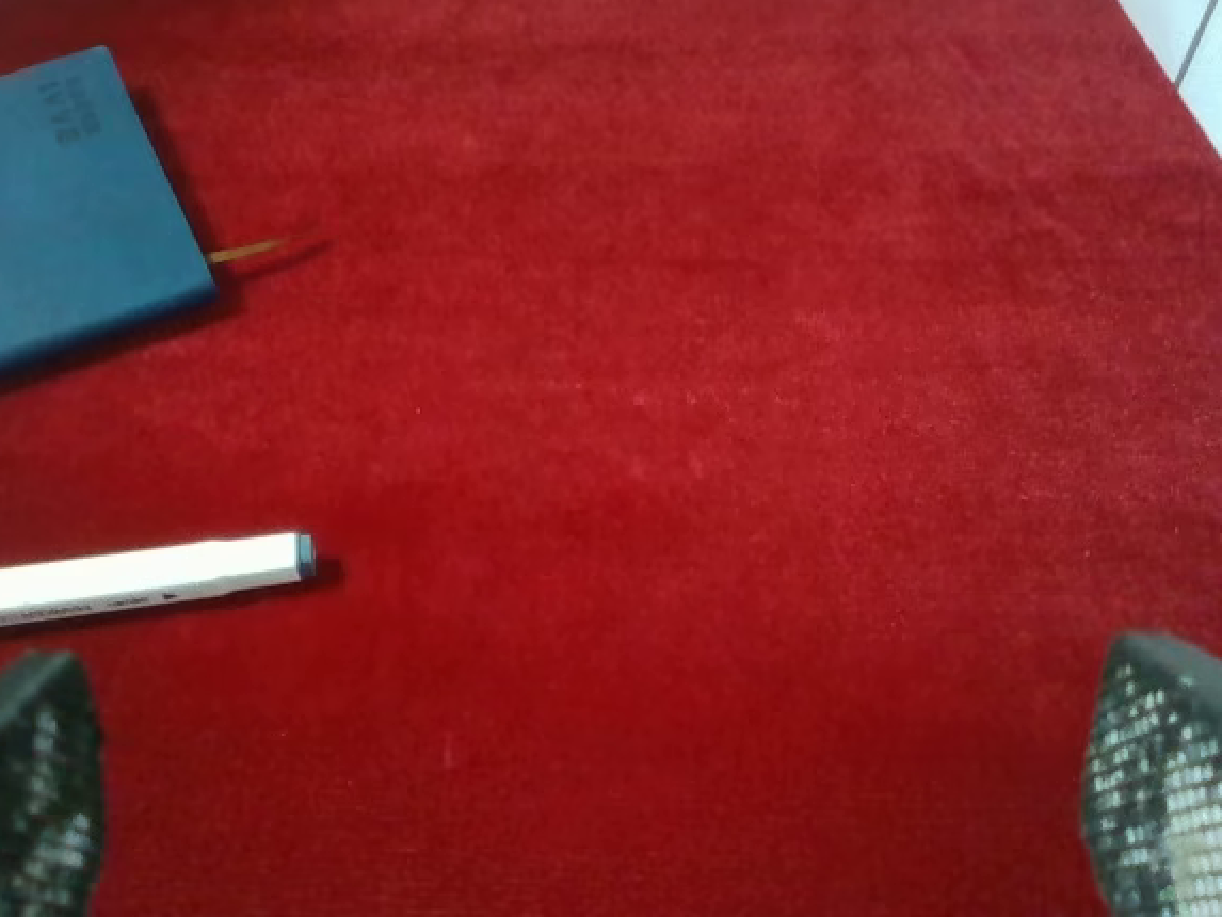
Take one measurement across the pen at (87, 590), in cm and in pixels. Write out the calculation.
Real size: about 1.8 cm
Endpoints: (83, 557), (90, 612)
Size in the image = sqrt((90 - 83)^2 + (612 - 557)^2) = 55 px
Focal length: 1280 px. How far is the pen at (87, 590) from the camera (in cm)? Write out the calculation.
Depth = focal length * real size / size in the image = 1280 * 1.8 / 55 = 41.9 cm
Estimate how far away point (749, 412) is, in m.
0.46
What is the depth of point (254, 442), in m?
0.46
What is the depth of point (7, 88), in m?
0.56
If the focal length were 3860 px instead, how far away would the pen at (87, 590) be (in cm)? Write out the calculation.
Depth = focal length * real size / size in the image = 3860 * 1.8 / 55 = 126.3 cm
